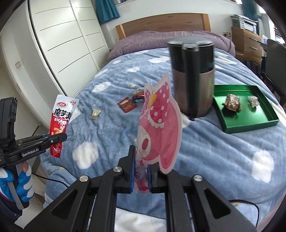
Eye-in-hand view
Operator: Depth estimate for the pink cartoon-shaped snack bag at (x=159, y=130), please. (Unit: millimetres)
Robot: 77 mm from the camera.
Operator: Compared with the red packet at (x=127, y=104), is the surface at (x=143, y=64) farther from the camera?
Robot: Yes
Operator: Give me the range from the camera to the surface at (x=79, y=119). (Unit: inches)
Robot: Depth: 19.7 in.
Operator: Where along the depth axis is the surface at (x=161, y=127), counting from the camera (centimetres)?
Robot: 7.5 cm.
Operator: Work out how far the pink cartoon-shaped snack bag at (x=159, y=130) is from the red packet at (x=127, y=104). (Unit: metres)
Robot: Approximately 0.378 m.
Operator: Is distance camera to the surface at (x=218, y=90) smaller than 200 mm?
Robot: No
